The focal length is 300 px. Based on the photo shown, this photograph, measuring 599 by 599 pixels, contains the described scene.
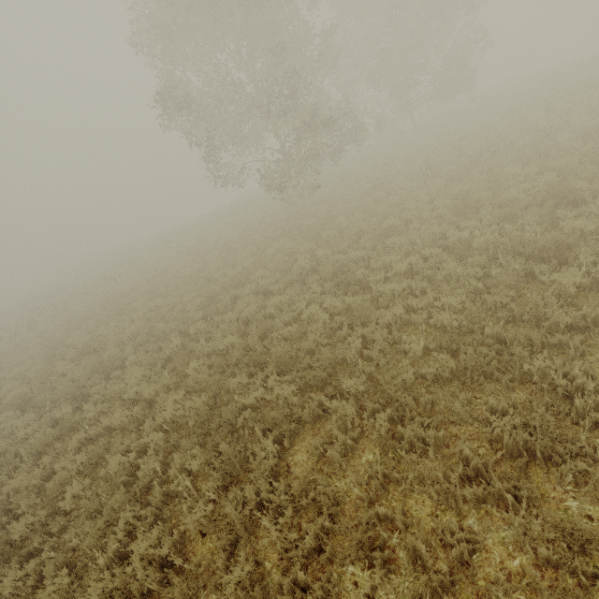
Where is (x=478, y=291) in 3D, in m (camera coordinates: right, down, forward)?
(3.74, -0.17, 6.24)

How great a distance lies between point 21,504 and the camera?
583 cm

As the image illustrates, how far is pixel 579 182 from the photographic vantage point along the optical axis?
7625 mm

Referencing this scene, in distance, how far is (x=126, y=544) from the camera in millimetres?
4449

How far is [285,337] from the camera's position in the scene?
297 inches

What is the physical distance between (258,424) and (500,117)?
22733mm

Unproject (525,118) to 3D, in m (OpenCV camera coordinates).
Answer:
(11.22, -8.99, 14.87)

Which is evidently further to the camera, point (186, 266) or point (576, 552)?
point (186, 266)

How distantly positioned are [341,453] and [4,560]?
5.95 meters

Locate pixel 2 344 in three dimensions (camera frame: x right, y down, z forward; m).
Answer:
(-17.30, 2.64, 17.44)

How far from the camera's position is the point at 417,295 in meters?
6.78

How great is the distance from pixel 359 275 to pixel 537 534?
6.16 m

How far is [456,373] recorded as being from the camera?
4.69 m

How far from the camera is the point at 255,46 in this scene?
58.0ft

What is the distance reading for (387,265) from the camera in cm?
830

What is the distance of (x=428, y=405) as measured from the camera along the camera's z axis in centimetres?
464

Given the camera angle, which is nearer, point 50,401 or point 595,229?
point 595,229

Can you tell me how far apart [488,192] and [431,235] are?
8.50 ft

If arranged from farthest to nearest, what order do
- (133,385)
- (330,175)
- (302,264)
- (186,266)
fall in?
(330,175), (186,266), (302,264), (133,385)

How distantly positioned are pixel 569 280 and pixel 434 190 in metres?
7.62

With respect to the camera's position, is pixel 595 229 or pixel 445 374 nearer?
pixel 445 374

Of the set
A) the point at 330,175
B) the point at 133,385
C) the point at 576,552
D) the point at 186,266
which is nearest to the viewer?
the point at 576,552

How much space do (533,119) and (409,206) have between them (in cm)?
853
